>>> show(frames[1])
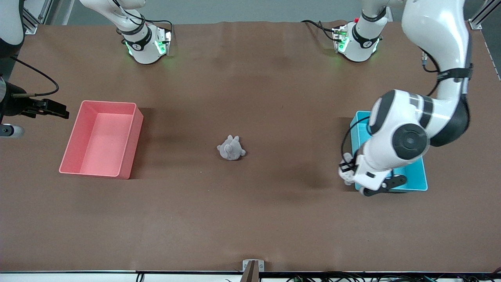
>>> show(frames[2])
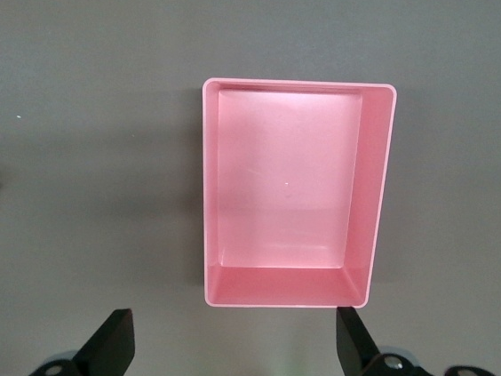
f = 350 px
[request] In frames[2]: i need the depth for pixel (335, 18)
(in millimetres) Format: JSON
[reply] {"value_mm": 483}
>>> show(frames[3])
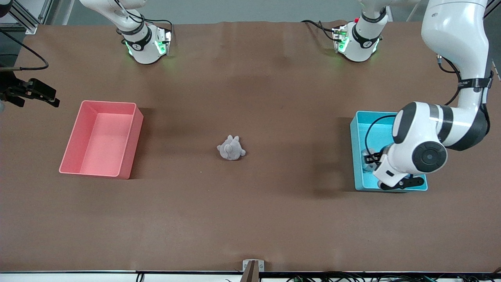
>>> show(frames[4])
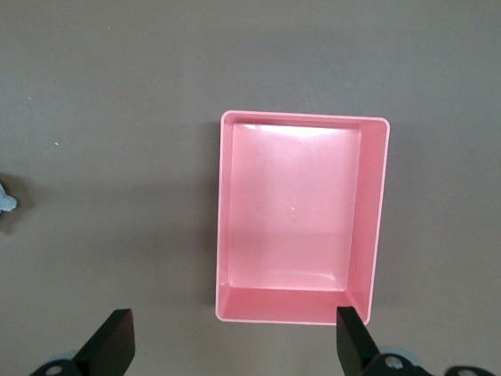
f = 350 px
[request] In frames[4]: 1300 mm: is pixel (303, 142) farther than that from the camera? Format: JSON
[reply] {"value": false}
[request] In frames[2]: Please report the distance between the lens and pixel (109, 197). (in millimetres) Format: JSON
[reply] {"value_mm": 560}
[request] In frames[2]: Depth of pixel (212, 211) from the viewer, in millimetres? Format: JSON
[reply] {"value_mm": 523}
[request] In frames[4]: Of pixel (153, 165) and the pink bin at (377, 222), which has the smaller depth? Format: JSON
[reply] {"value": "pink bin at (377, 222)"}
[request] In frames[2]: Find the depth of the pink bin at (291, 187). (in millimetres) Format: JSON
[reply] {"value_mm": 555}
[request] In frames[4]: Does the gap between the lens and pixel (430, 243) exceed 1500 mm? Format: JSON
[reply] {"value": false}
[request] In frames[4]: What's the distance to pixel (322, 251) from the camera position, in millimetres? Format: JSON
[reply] {"value_mm": 614}
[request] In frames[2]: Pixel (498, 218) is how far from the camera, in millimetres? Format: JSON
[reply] {"value_mm": 569}
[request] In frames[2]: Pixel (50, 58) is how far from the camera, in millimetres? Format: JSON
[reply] {"value_mm": 500}
